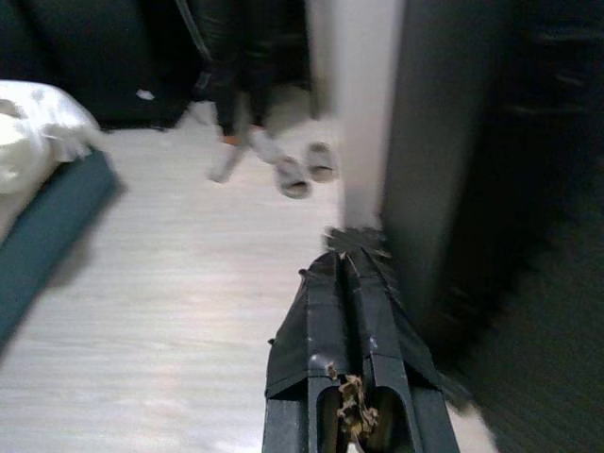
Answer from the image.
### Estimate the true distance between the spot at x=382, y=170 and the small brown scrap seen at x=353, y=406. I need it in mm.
Around 1019 millimeters, point to point.

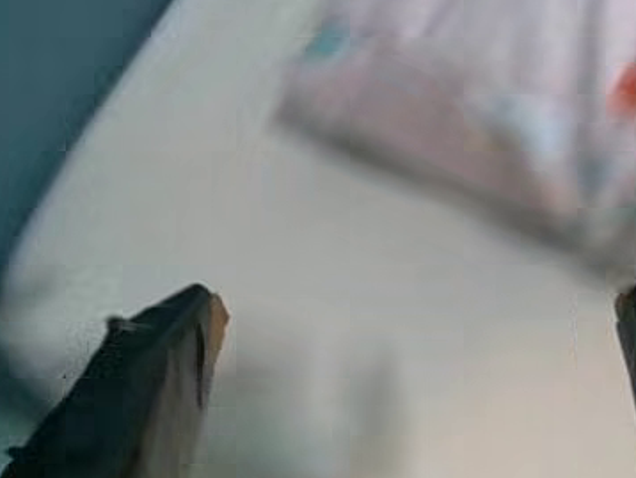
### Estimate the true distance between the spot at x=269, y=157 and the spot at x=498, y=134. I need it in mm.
Around 164 millimeters, point to point.

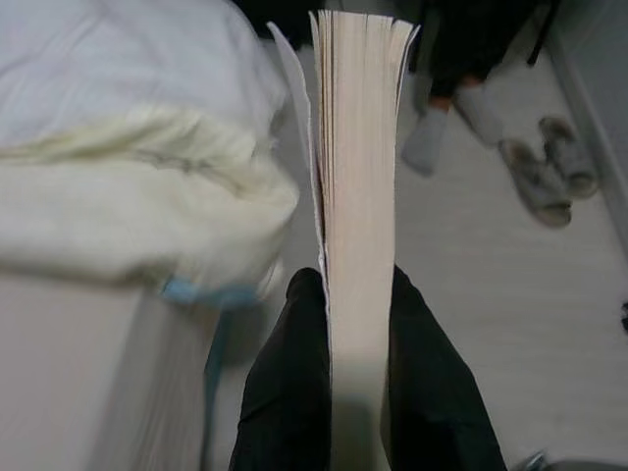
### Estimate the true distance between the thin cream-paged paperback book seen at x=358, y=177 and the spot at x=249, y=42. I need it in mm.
Around 579 millimeters, point to point.

